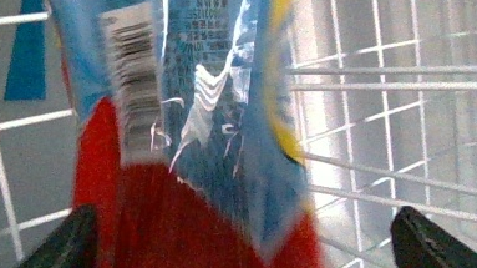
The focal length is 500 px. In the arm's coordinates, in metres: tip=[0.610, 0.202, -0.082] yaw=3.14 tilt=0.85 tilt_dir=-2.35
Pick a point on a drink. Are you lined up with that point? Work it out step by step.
Drink: pixel (177, 143)
Spot straight below the gripper: (239, 223)
Error right in the image ≈ -0.012 m
Error up in the image ≈ 0.016 m
Image right, in the arm's axes = (cos(yaw), sin(yaw)) = (cos(3.14), sin(3.14)) = (-1.000, 0.002)
Image up, in the arm's axes = (-sin(yaw), cos(yaw)) = (-0.002, -1.000)
Move = error right × image right + error up × image up = -0.012 × (-1.000, 0.002) + 0.016 × (-0.002, -1.000) = (0.012, -0.016) m
Target = tip + move = (0.610, 0.202) + (0.012, -0.016) = (0.622, 0.186) m
Length of the move = √(0.012² + (-0.016)²) = 0.02000 m
Lined up (within 0.02 m)? 0.02000 ≥ 0.02, so no
